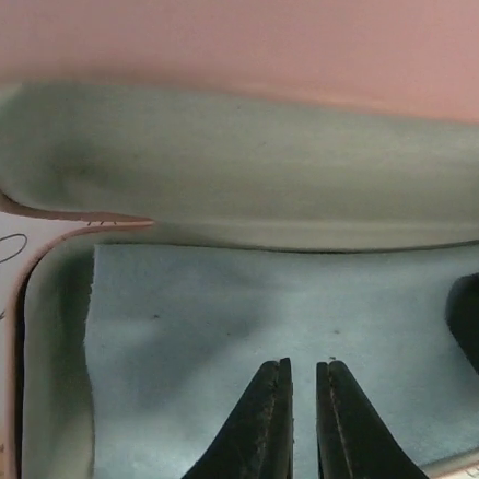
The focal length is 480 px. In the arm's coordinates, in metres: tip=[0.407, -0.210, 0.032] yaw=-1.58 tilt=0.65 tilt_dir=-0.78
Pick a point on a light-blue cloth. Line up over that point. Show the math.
Light-blue cloth: at (267, 304)
Spot straight below the gripper: (262, 358)
Error right in the picture: about 0.001 m
Error up in the picture: about 0.014 m
Picture right, in the arm's axes = (cos(yaw), sin(yaw)) = (cos(-1.58), sin(-1.58)) = (-0.009, -1.000)
Picture up, in the arm's axes = (-sin(yaw), cos(yaw)) = (1.000, -0.009)
Move = error right * picture right + error up * picture up = 0.001 * (-0.009, -1.000) + 0.014 * (1.000, -0.009) = (0.014, -0.001) m
Goal = tip + move = (0.407, -0.210) + (0.014, -0.001) = (0.421, -0.211) m
Length of the move = sqrt(0.014^2 + (-0.001)^2) = 0.014 m
Lined up to begin with (within 0.02 m)? 0.014 < 0.02, so yes
